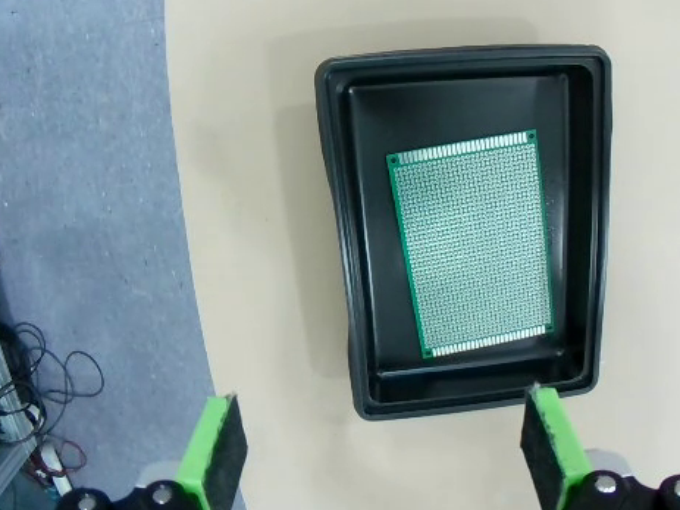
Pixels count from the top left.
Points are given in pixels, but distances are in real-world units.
A straight line from pixel (658, 150) to pixel (90, 13) would be one hundred twenty centimetres long.
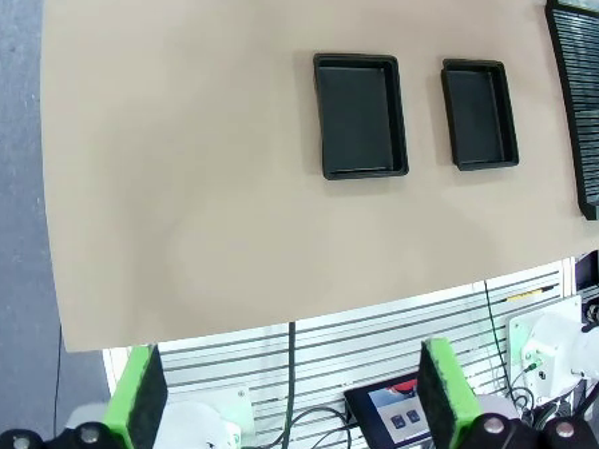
A straight line from pixel (369, 150) to pixel (90, 302) would be forty-seven centimetres long.
